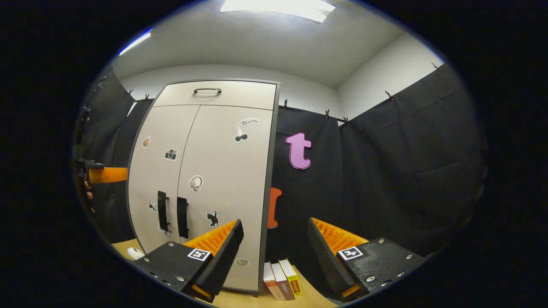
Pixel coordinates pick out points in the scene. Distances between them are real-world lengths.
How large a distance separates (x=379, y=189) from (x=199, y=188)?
0.841 meters

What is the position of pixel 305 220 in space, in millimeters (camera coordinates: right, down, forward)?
(215, 509, 863)

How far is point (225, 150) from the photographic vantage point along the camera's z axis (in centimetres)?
37.6

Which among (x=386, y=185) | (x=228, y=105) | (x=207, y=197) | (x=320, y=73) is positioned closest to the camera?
(x=207, y=197)

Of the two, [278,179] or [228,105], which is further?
[278,179]

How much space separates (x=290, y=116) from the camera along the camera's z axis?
1.137 metres

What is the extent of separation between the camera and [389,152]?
576 millimetres

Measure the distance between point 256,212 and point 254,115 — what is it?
0.333 meters

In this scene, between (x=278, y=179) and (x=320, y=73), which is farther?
(x=320, y=73)

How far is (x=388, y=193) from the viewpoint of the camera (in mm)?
515

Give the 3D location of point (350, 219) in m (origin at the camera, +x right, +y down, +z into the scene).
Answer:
(0.485, 0.451, 0.693)

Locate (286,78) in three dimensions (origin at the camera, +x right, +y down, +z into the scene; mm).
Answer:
(185, -1391, 1814)

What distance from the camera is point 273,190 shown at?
35.51 inches

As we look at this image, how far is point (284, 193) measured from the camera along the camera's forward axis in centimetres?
90.9

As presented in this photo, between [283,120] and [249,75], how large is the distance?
130.3 cm

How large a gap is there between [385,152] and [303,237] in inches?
33.06

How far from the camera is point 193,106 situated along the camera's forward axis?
0.395 metres

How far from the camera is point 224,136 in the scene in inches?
15.25

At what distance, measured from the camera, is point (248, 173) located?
0.369 metres

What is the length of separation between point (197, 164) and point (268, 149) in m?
0.215

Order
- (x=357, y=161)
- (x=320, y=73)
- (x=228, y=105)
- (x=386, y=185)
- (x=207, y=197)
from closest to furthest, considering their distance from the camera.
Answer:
(x=207, y=197)
(x=228, y=105)
(x=386, y=185)
(x=357, y=161)
(x=320, y=73)

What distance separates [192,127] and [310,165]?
2.770 feet

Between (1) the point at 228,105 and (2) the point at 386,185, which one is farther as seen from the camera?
(2) the point at 386,185
